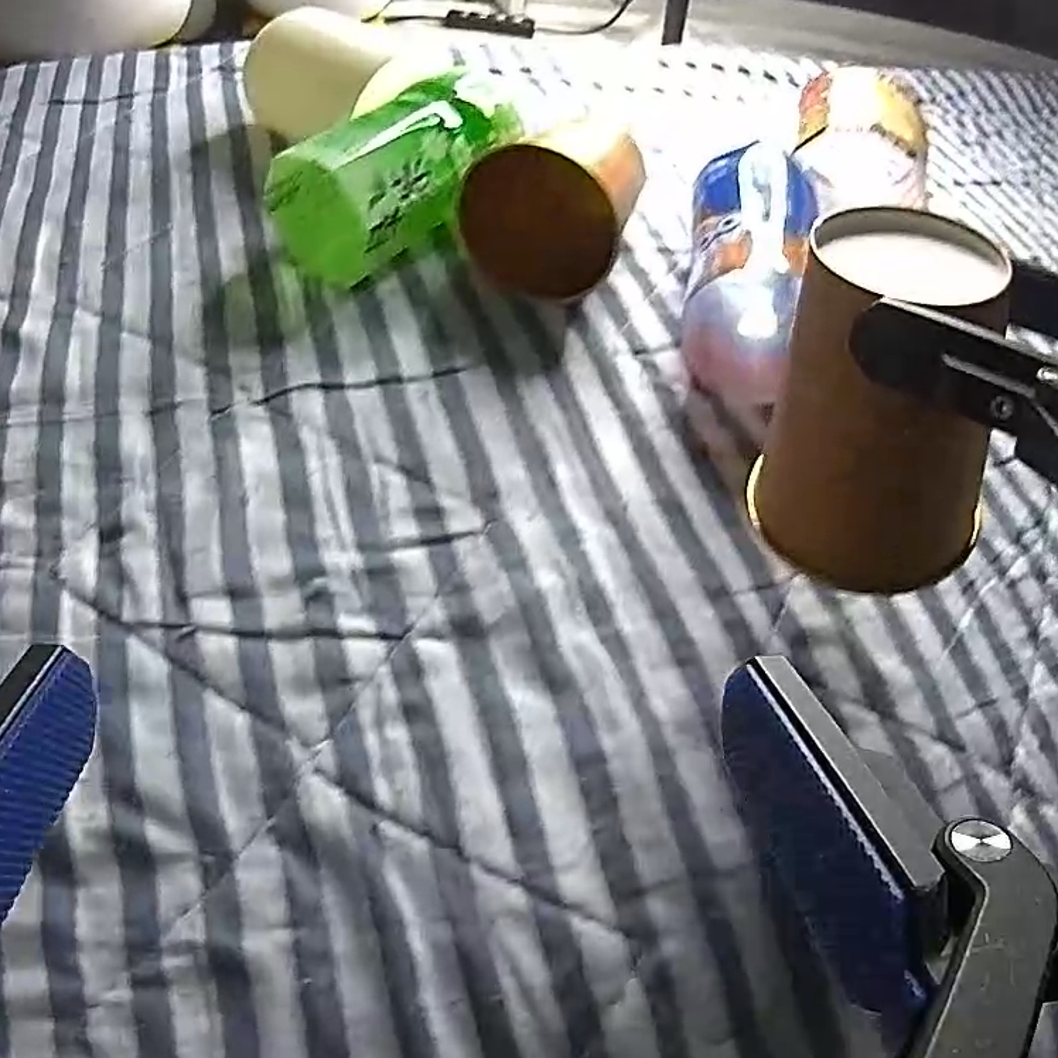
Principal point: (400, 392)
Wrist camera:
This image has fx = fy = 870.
Find the brown cup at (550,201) in the camera frame (x right, y up, z backward) and report its coordinates in centimetres.
[6.0, 9.0, -36.5]
Hey, could you tell me where the green bottle sits relative to the gripper camera? Give me x, y, z in centimetres, with the axes defined as x right, y up, z backward.
[-1.6, 9.0, -34.8]
